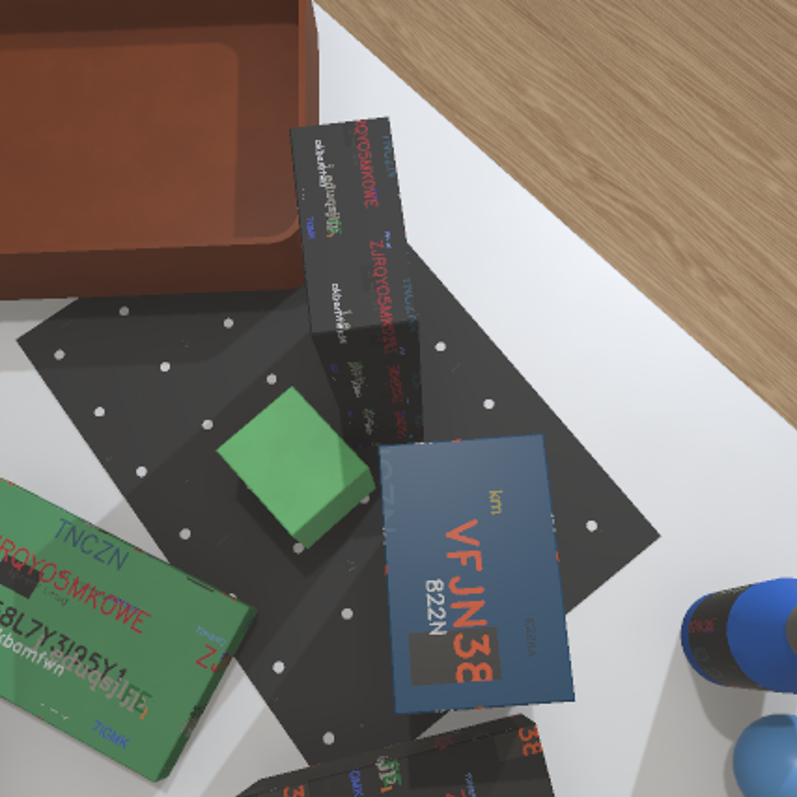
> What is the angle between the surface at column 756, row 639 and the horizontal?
Approx. 60 deg.
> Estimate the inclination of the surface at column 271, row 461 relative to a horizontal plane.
Approx. 0 deg.
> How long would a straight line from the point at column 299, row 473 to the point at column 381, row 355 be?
Approx. 11.2 cm.
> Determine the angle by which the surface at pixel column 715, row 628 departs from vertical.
Approx. 0 deg.
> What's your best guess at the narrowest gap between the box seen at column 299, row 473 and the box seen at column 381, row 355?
Approx. 0.7 cm.
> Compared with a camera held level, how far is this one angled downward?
Approx. 71 deg.
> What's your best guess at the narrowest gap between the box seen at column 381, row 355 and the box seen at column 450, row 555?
Approx. 4.9 cm.
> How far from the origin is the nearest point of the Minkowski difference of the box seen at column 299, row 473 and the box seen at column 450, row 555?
Approx. 2.4 cm.
